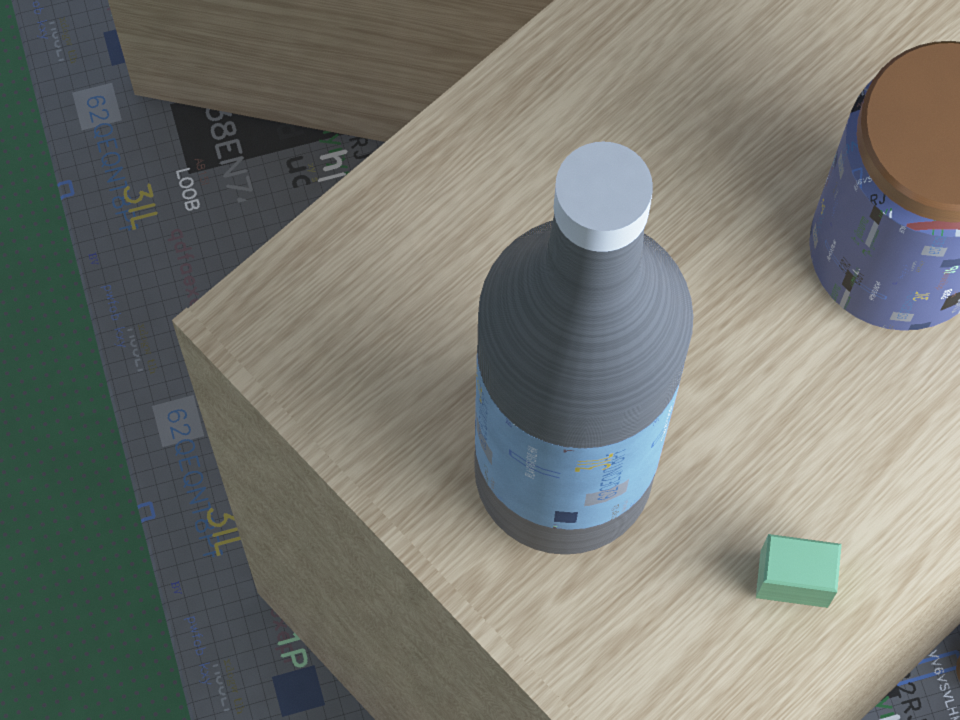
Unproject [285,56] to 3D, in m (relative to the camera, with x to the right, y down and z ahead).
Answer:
(-0.121, -0.188, 1.534)

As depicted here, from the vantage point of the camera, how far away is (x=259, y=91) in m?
1.591

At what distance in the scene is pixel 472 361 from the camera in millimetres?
1062

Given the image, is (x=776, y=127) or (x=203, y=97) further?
(x=203, y=97)

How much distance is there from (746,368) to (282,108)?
62.2 centimetres

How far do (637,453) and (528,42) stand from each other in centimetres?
26.3

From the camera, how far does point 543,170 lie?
1092mm

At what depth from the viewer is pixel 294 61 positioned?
1.538 meters

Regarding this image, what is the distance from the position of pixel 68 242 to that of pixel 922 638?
3.927ft

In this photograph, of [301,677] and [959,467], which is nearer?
[959,467]

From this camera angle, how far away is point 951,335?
42.05 inches

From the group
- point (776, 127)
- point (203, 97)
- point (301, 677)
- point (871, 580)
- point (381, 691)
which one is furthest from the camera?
point (203, 97)

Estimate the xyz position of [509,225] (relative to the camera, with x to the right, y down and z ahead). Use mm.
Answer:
(13, -59, 1083)

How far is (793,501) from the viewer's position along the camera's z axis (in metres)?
1.043

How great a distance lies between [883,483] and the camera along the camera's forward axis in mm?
1046

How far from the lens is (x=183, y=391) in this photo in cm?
157.1

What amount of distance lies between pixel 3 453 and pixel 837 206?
52.22 inches

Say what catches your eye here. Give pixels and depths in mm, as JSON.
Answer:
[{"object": "block", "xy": [798, 570], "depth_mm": 1003}]
